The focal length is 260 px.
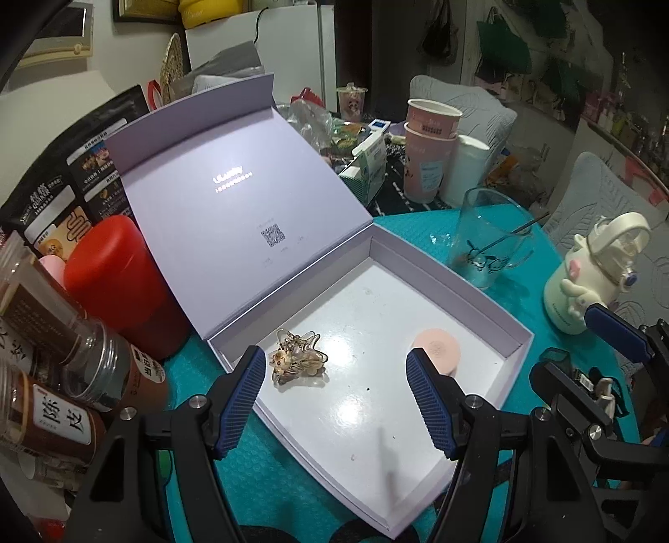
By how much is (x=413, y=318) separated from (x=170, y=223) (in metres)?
0.275

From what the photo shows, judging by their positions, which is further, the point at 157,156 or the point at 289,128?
the point at 289,128

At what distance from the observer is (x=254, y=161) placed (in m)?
0.259

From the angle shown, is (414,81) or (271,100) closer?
(271,100)

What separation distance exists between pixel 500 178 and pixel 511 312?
1.858m

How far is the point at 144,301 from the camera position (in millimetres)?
194

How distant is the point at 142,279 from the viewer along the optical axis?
0.620 ft

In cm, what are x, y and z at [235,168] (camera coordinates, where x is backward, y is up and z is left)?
(-24.8, 12.7, 10.8)

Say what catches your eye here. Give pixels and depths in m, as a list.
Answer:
- open box (473,293): 0.236 m

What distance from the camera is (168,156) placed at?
0.225 meters

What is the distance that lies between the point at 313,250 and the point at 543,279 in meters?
0.354

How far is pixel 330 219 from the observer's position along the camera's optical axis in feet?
0.890

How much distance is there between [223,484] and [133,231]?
25.3 cm

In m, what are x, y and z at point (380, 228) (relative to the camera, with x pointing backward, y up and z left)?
(-0.287, 0.063, -0.054)

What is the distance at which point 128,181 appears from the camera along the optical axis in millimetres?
203

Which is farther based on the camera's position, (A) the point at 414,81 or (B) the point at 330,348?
(A) the point at 414,81

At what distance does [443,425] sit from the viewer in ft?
0.224

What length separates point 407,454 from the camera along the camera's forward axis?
18.7cm
